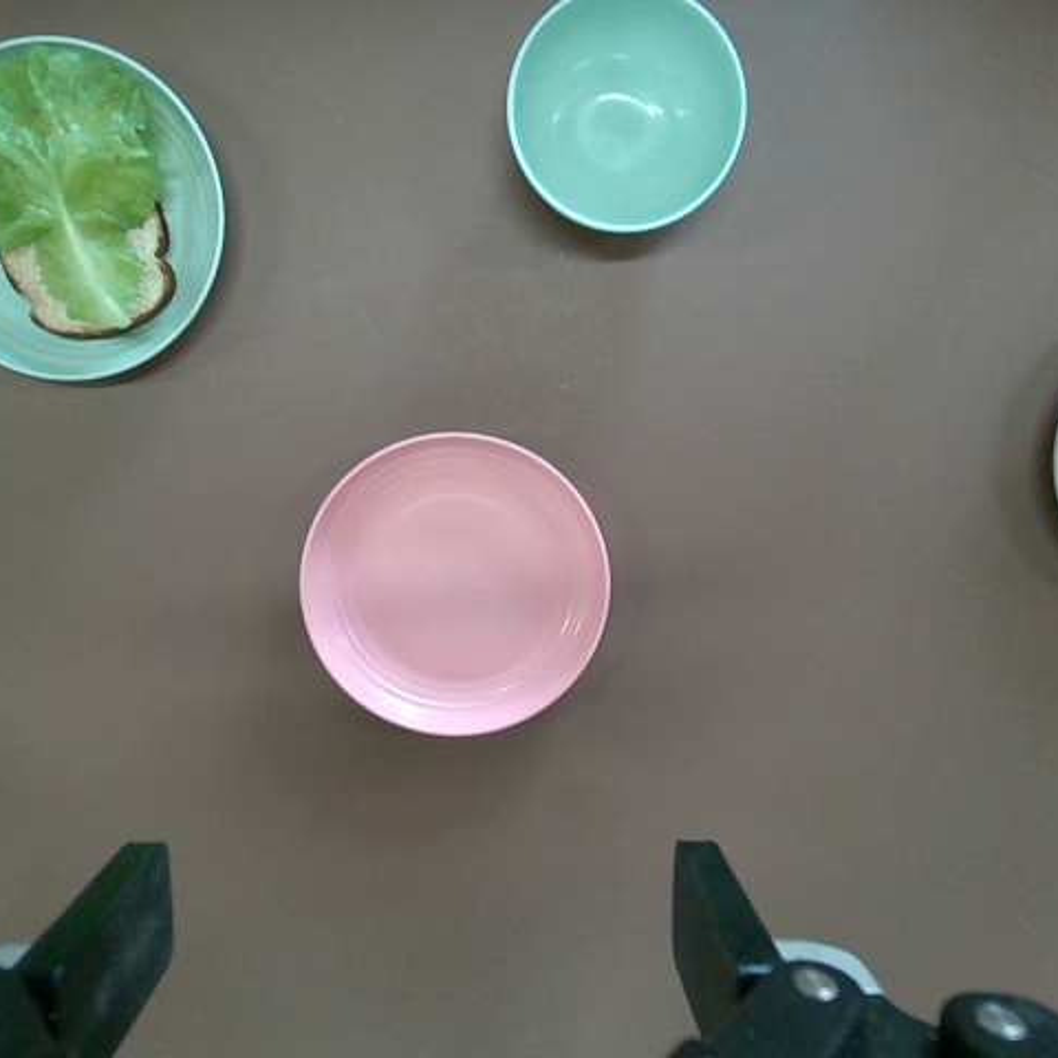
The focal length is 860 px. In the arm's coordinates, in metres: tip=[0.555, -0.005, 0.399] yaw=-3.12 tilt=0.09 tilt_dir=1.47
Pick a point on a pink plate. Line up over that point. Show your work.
Pink plate: pixel (455, 567)
Going straight down, the gripper lands at: (469, 526)
Offset right in the picture ≈ -0.011 m
Offset up in the picture ≈ -0.027 m
Picture right, in the arm's axes = (cos(yaw), sin(yaw)) = (cos(-3.12), sin(-3.12)) = (-1.000, -0.022)
Picture up, in the arm's axes = (-sin(yaw), cos(yaw)) = (0.022, -1.000)
Move = offset right * picture right + offset up * picture up = -0.011 * (-1.000, -0.022) + (-0.027) * (0.022, -1.000) = (0.010, 0.027) m
New position = tip + move = (0.555, -0.005) + (0.010, 0.027) = (0.565, 0.022) m
Length of the move = sqrt(0.010^2 + 0.027^2) = 0.029 m
Lined up before moving (within 0.02 m)? 0.029 >= 0.02, so no
